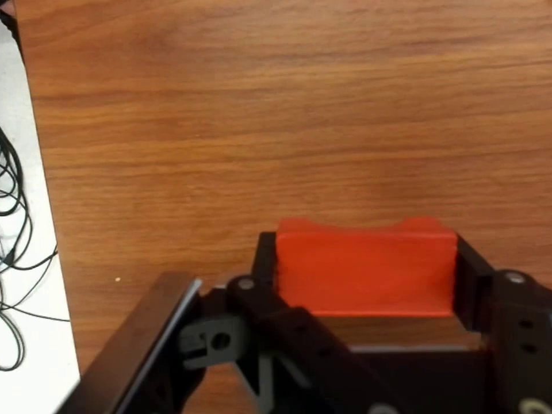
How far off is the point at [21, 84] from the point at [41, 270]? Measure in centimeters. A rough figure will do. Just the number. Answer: 46
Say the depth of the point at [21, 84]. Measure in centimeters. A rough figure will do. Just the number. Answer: 102
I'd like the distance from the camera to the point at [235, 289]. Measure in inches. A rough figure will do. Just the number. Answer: 5
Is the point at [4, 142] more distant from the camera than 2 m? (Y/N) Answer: N.
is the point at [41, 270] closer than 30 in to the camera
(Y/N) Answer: N.
